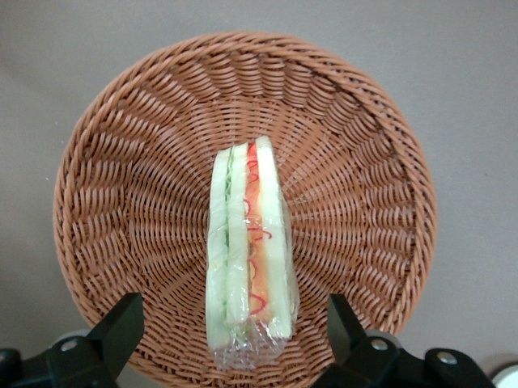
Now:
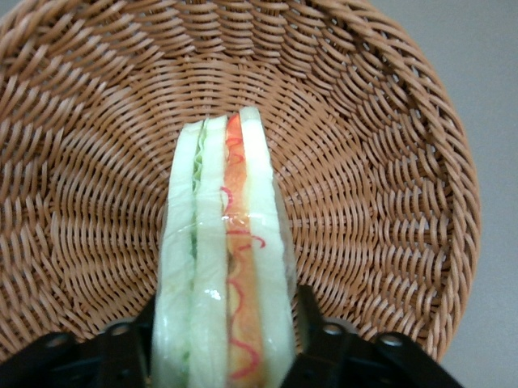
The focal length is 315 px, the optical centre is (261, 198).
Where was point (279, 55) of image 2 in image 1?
[282, 93]
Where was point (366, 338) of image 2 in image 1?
[361, 298]
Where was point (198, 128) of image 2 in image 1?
[228, 154]
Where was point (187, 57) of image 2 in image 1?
[215, 101]
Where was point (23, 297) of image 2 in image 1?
[117, 280]
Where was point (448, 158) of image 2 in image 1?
[408, 165]
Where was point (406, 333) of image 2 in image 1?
[389, 292]
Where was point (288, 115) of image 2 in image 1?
[292, 137]
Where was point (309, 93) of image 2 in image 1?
[307, 118]
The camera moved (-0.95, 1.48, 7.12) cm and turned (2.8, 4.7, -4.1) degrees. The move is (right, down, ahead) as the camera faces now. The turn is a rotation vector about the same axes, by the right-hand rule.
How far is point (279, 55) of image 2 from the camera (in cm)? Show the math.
Same point in image 1: (282, 93)
Lens distortion: small
Without the rotation = (282, 93) rotated by (-2.8, -4.7, 4.1) degrees = (263, 111)
Disparity in y = 111 − 55 = 56 px
Pixels from centre = 111 − 198 = -87 px
Depth = (focal length × move down − pixels from centre × move ahead) ÷ disparity = (315 × 1.48 − (-87) × 7.12) ÷ 56 = (466.2 − (-619.44)) ÷ 56 = 1085.64 ÷ 56 = 19.4 cm
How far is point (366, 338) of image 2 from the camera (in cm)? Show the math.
Same point in image 1: (361, 298)
Lens distortion: small
Without the rotation = (361, 298) rotated by (-2.8, -4.7, 4.1) degrees = (327, 319)
Disparity in x = 327 − 366 = -39 px
Pixels from centre = 327 − 261 = 66 px
Depth = (focal length × move right − pixels from centre × move ahead) ÷ disparity = (315 × (-0.95) − 66 × 7.12) ÷ (-39) = (-299.25 − 469.92) ÷ (-39) = -769.17 ÷ (-39) = 19.7 cm
